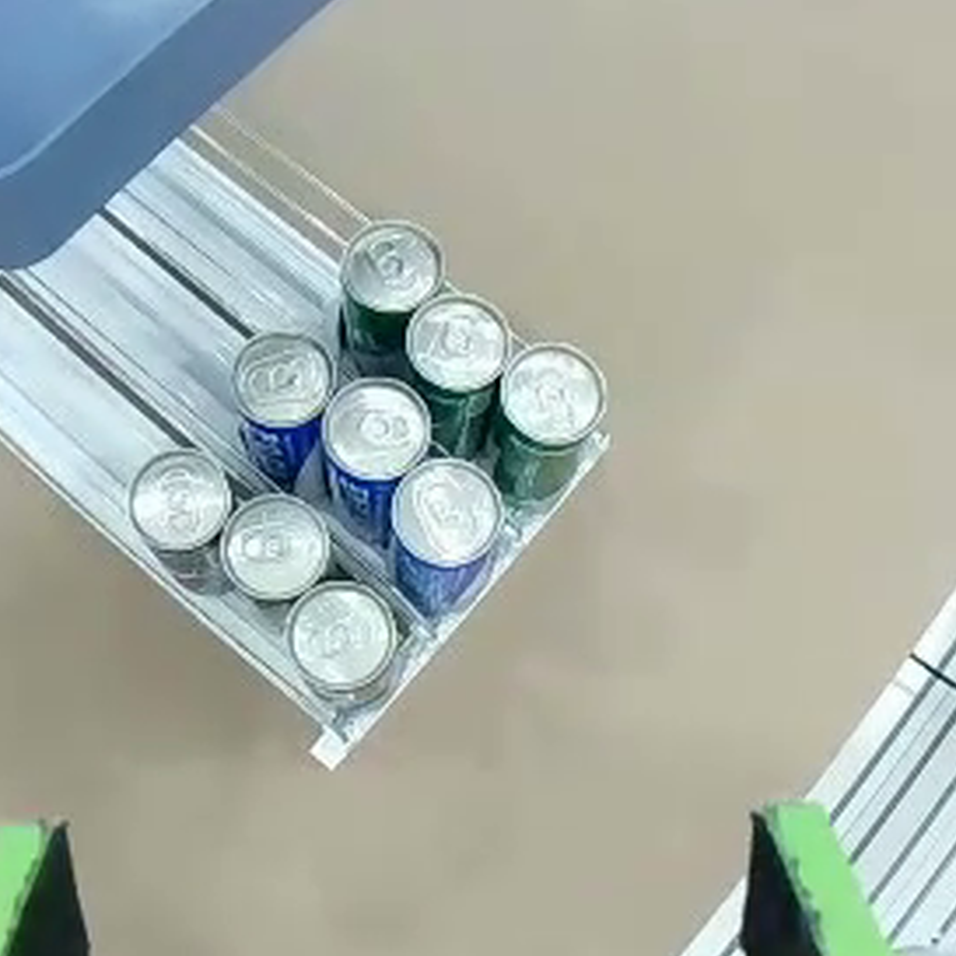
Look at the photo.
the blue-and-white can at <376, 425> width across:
1.6 inches
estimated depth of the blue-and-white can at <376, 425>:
23.5 inches
